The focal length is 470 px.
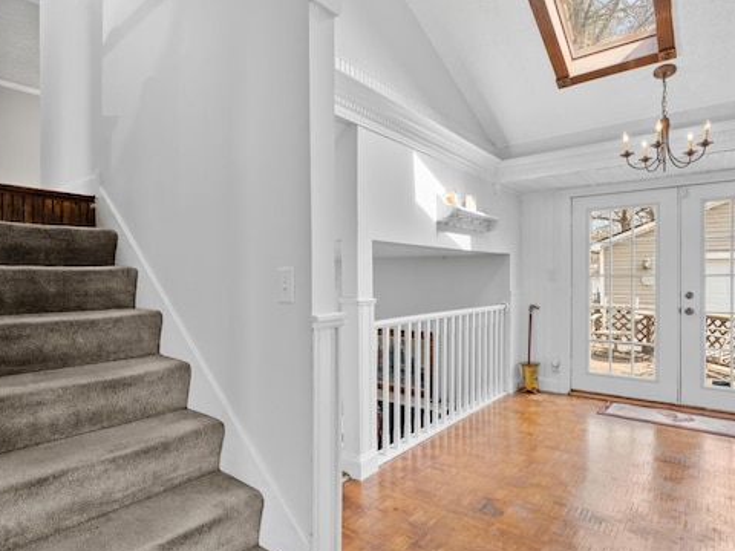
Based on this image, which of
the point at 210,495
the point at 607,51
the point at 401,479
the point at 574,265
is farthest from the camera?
the point at 574,265

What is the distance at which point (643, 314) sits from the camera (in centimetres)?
462

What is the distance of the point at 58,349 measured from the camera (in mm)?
1734

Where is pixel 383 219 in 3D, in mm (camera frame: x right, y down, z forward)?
(98, -364, 3049)

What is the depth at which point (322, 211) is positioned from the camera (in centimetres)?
157

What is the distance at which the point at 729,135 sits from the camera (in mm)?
3609

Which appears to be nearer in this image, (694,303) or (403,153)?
(403,153)

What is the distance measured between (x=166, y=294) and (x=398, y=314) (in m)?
3.55

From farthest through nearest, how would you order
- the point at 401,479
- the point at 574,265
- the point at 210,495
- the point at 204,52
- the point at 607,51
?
the point at 574,265, the point at 607,51, the point at 401,479, the point at 204,52, the point at 210,495

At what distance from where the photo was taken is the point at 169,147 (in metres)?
2.11

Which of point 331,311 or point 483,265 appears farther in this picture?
point 483,265

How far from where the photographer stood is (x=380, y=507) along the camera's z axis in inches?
96.1

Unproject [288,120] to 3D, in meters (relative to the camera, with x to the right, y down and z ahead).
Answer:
(-0.28, -0.54, 1.60)

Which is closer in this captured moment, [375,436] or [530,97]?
[375,436]

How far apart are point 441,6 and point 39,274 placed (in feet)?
10.7

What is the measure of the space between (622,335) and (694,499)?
2.33m

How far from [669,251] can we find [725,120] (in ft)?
4.07

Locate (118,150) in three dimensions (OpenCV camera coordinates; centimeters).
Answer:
(-134, -67, 244)

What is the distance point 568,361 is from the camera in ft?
16.0

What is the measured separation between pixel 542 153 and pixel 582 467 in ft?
8.87

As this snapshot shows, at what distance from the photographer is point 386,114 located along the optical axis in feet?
9.86

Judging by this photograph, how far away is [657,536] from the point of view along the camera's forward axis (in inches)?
87.4

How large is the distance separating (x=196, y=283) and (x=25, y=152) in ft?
11.0
